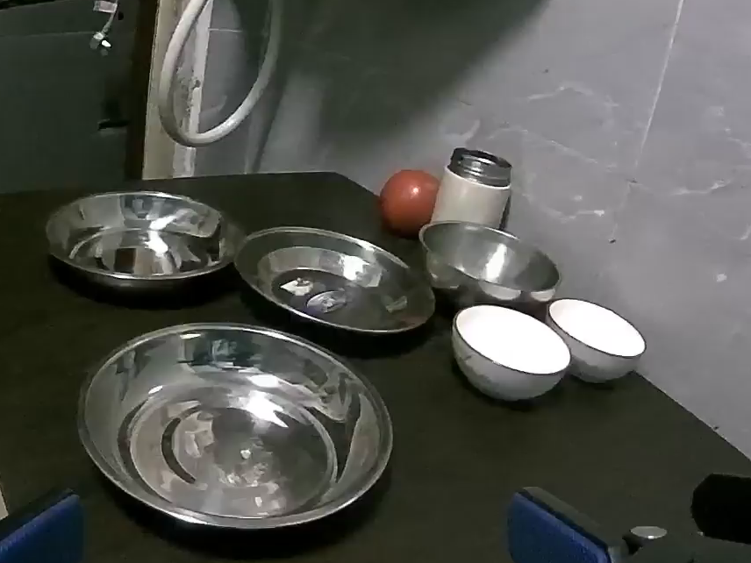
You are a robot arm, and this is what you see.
Query: Would the white flask at (475, 189) be narrow enough to fit between fingers spread 3 centimetres apart?
Result: no
Query: To bring the white flask at (475, 189) to the large steel plate at (234, 422), should the robot move it toward the left or the right side of the image?
Result: left
Query: Going by the photo, to move the large steel plate at (234, 422) to where the tomato at (408, 200) is, would you go right or left?
Result: right
Query: How does the large steel plate at (234, 422) compare with the white flask at (475, 189) in distance from the camera? Answer closer or farther.
Result: closer
Query: To be placed on the large steel plate at (234, 422), does the tomato at (408, 200) have to go down or up in the frame?
Result: down
